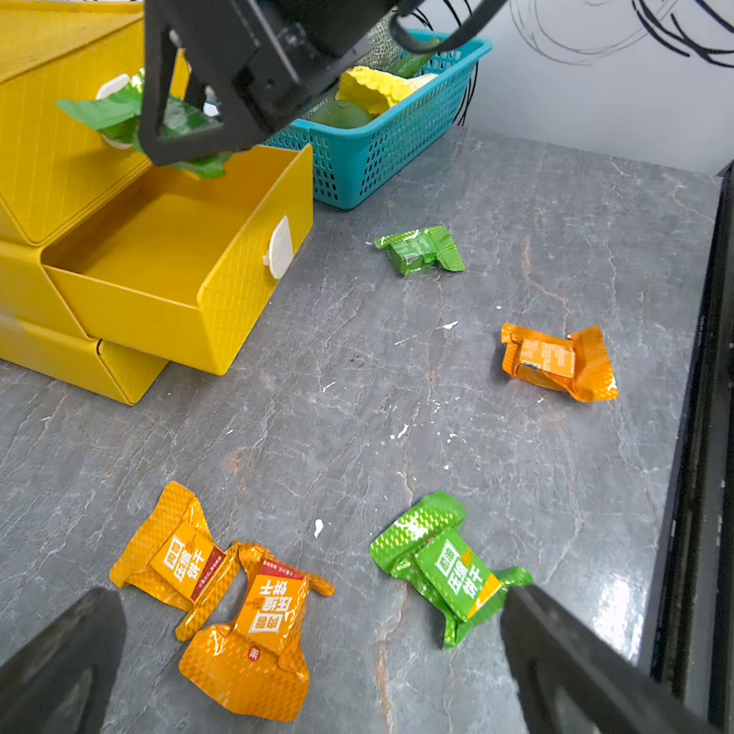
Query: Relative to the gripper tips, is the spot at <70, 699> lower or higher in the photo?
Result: lower
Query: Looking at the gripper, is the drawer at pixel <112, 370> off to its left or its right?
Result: left
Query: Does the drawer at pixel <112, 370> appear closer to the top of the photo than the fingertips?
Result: yes
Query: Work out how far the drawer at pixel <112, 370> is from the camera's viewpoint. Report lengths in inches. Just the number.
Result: 12.5
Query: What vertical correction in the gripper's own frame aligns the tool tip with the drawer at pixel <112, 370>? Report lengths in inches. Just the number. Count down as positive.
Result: 2.2
